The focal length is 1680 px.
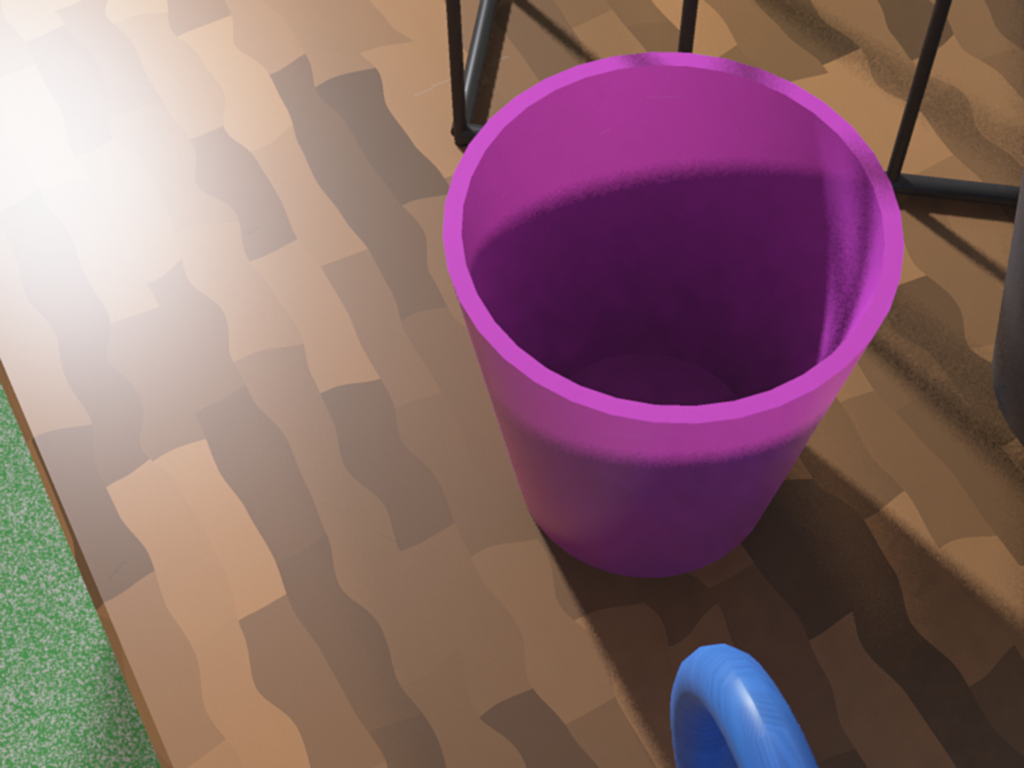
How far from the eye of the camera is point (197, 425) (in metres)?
0.34

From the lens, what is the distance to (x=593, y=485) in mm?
282

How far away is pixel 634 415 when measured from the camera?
250 mm

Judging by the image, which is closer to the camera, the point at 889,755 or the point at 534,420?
the point at 534,420

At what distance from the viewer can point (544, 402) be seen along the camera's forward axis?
259 mm

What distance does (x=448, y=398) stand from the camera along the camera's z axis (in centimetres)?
34.4

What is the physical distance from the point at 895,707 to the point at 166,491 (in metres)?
0.15

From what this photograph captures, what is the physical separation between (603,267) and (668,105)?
1.60 inches

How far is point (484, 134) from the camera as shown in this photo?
0.28 metres

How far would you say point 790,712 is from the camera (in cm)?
22.7

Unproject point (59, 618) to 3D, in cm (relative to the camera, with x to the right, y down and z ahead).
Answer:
(-31.2, 16.2, 115.8)

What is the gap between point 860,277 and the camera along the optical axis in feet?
0.91

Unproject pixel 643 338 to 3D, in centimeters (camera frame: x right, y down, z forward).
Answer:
(2.7, -0.9, 34.1)

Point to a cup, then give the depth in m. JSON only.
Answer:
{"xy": [666, 295], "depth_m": 0.330}

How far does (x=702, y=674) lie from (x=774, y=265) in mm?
97

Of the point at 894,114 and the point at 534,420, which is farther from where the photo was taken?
the point at 894,114

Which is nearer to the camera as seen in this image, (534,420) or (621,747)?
(534,420)

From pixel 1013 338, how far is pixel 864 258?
0.06 metres
